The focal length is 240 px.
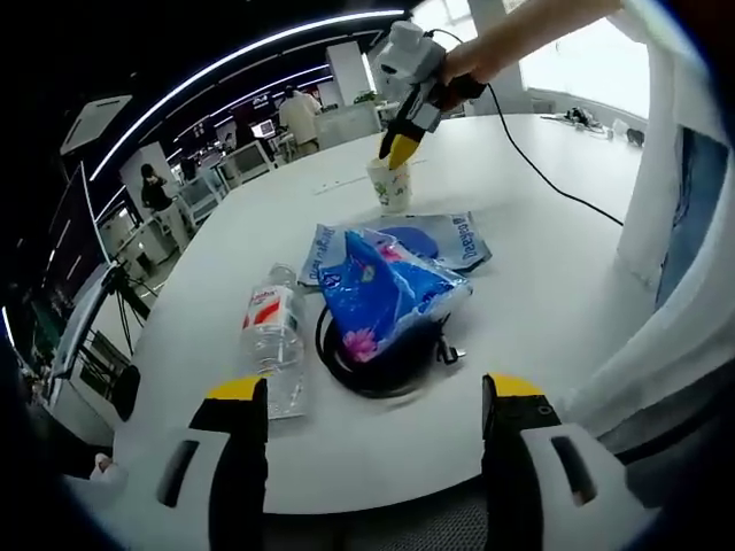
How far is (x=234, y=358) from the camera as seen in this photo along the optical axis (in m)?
0.232

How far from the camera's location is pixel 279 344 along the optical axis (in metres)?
0.182

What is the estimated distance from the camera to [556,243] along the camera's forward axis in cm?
23.9

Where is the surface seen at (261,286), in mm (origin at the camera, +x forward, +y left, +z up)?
(227, 115, -14)

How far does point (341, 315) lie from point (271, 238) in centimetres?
29.3

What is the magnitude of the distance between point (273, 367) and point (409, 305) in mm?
123

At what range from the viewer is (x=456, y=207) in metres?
0.349

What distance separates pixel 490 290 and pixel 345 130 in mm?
1673

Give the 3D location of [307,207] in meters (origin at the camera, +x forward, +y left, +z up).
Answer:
(0.493, 0.145, 0.140)

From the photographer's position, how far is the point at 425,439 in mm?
139

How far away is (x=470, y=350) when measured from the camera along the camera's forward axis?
182 mm

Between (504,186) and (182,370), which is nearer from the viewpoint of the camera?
(182,370)

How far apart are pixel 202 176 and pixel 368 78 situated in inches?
184.26

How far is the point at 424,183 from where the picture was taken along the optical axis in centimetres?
44.3

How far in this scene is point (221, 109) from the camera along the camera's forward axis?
381.1cm

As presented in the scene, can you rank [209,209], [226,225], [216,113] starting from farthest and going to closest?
[216,113] → [209,209] → [226,225]

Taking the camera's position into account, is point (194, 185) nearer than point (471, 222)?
No
